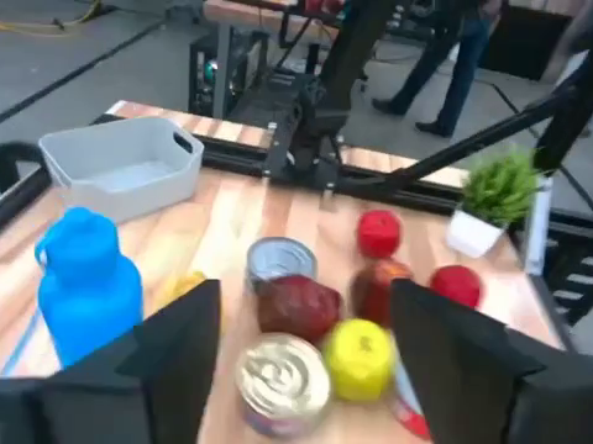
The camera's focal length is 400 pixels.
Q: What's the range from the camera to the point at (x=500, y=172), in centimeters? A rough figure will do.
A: The depth is 55 cm.
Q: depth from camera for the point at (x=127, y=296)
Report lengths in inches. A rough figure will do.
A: About 11 in from the camera.
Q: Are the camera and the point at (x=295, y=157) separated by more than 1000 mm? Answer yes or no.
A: No
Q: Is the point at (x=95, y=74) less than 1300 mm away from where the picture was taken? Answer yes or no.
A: No
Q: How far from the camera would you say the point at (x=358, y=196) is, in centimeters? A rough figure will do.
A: Maybe 69 cm.
